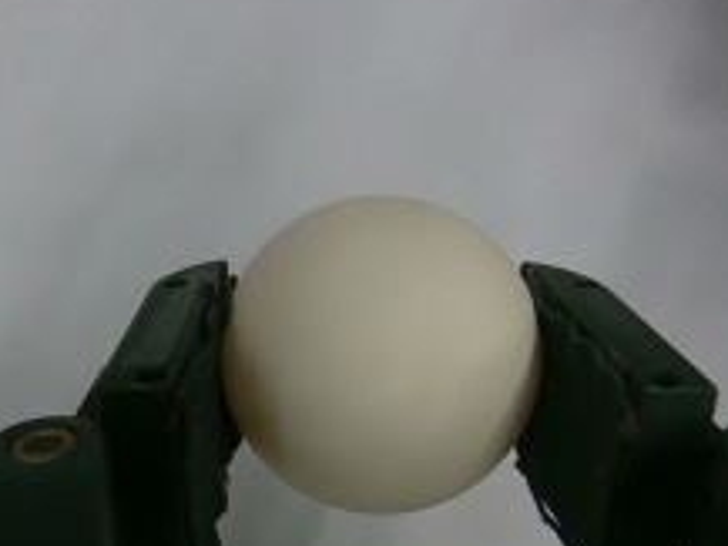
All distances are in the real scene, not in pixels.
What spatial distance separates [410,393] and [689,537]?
0.028m

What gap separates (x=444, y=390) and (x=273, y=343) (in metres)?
0.018

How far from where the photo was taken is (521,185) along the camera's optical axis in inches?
7.71

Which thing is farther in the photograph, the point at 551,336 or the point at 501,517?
the point at 501,517

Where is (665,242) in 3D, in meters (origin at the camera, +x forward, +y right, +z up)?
(0.194, 0.077, 0.008)

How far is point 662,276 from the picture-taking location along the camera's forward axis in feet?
0.625

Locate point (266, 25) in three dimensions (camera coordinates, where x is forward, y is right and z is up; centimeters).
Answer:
(20.7, -2.8, 7.0)

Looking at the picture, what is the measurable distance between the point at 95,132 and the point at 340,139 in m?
0.065

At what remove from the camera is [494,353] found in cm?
7.4

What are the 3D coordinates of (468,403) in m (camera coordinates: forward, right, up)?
(0.071, 0.010, -0.013)

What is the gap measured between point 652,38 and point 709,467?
0.179 meters

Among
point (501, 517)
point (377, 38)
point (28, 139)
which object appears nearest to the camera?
point (501, 517)

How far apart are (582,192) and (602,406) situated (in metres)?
0.135

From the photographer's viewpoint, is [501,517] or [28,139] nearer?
[501,517]

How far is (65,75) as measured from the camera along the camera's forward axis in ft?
0.641

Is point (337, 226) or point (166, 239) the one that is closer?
point (337, 226)

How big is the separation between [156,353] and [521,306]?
39 mm

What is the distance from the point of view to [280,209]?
0.615 ft

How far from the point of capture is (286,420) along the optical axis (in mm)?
72

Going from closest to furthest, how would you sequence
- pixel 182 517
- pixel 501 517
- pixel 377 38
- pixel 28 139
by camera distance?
pixel 182 517 → pixel 501 517 → pixel 28 139 → pixel 377 38

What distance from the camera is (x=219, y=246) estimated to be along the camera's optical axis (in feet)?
0.598

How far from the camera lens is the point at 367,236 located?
76 mm

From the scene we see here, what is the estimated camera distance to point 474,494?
0.167 metres
